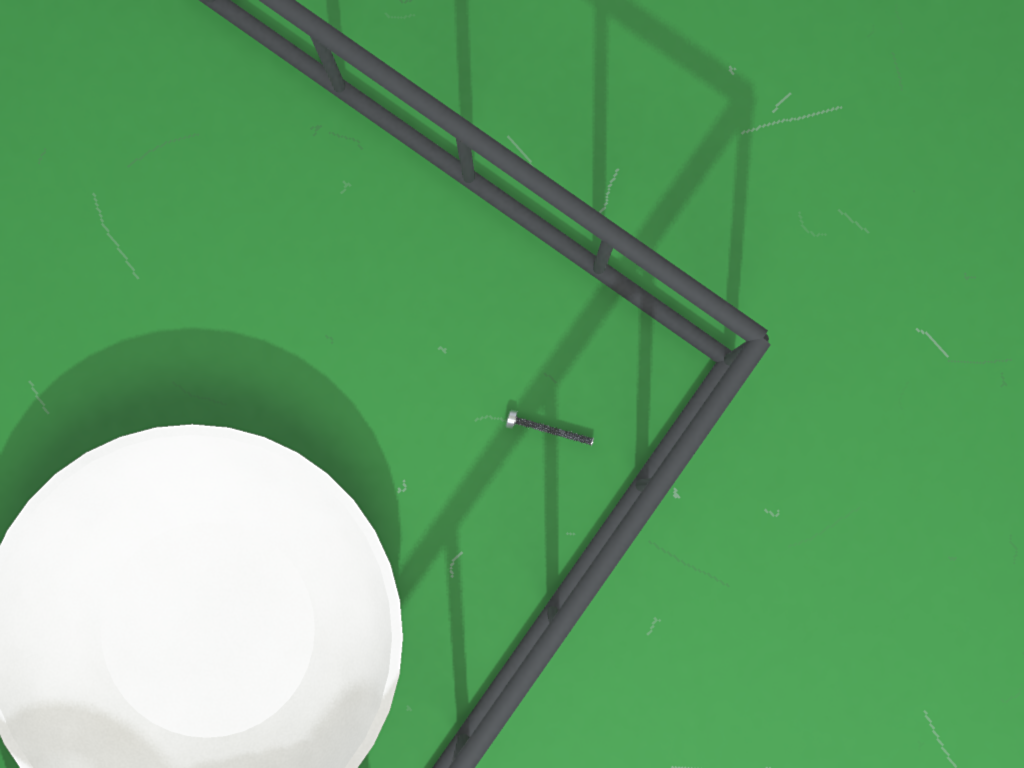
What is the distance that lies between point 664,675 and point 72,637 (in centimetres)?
18.0

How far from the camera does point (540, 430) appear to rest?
0.603 metres

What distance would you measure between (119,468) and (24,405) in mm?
49

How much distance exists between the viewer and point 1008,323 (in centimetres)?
60.7

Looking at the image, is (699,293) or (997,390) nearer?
(699,293)

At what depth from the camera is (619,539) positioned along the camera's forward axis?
51.6 cm

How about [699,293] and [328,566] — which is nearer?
[699,293]

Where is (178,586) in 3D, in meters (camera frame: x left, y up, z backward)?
(0.102, -0.062, -0.600)

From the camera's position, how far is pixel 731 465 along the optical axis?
605mm

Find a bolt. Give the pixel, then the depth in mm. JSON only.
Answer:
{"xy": [545, 428], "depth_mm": 602}

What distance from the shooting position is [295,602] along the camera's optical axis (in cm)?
59.9

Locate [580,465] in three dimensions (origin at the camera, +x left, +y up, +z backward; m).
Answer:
(-0.021, -0.025, -0.605)

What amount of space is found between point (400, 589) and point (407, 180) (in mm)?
127

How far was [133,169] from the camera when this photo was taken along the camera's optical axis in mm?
611

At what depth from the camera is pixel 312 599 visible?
1.964 ft

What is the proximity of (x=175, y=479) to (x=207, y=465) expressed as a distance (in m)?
0.012

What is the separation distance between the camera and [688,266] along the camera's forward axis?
1.997ft
